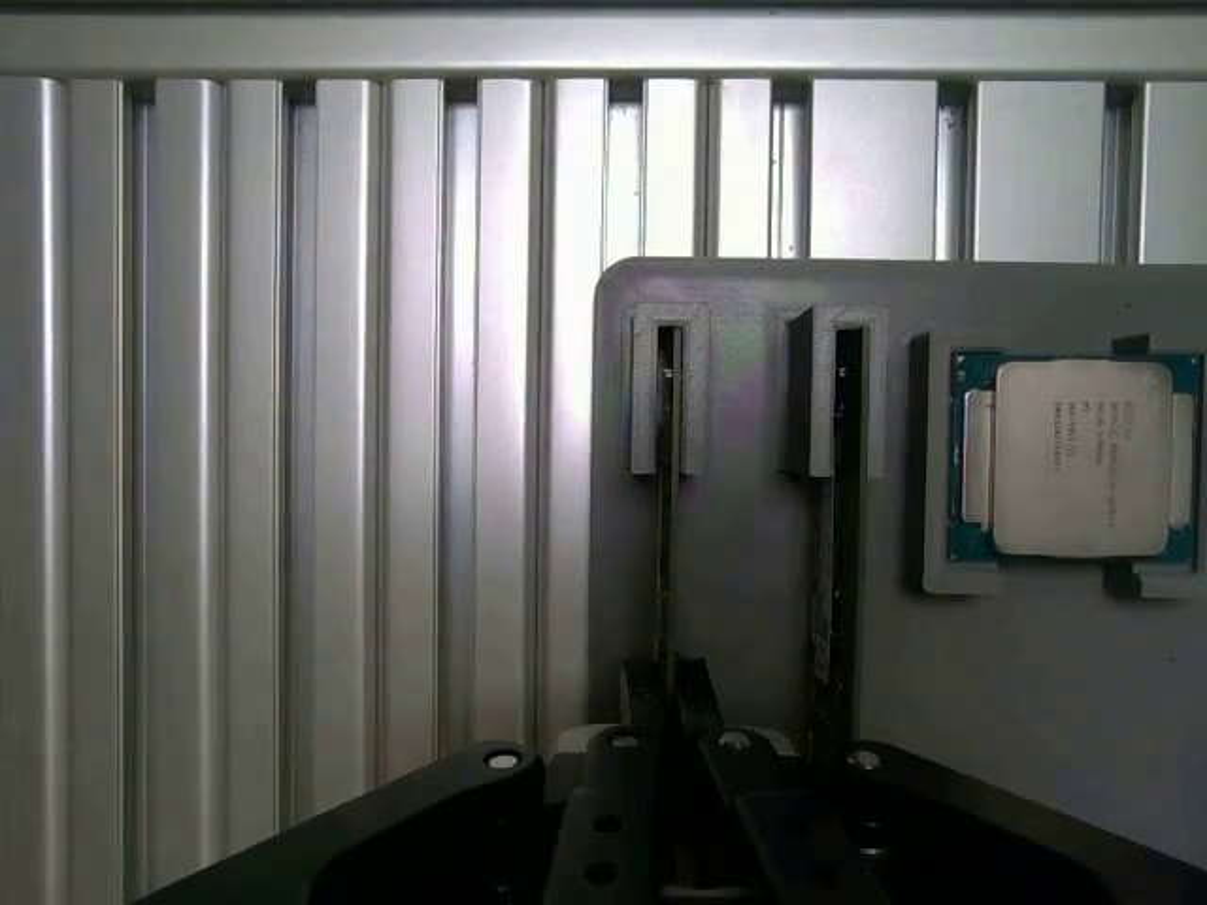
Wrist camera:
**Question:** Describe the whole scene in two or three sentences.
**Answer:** A black gripper reaches in from the bottom edge, over a grey plate lying on a grooved, silvery metal surface. Two upright slotted holders on the plate hold thin boards edge-on. To their right, a square processor with a silver metal lid sits in a grey holder.

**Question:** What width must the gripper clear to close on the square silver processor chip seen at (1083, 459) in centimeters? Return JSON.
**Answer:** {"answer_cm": 3.9}

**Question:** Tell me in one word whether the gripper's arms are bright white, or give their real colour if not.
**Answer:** Black

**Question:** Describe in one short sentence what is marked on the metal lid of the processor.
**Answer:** It has several lines of small, dark printed text running sideways.

